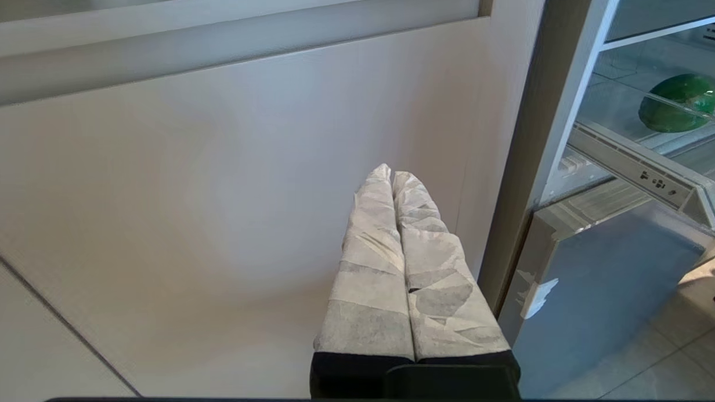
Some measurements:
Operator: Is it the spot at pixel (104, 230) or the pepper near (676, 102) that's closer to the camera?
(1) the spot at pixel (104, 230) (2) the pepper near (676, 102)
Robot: 1
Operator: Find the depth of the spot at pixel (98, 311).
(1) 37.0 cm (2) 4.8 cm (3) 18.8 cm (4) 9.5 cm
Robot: 1
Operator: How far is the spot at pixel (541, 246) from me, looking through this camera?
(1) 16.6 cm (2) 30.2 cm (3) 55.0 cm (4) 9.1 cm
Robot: 3
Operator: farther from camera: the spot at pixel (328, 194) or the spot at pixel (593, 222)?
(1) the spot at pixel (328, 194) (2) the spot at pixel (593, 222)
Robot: 2
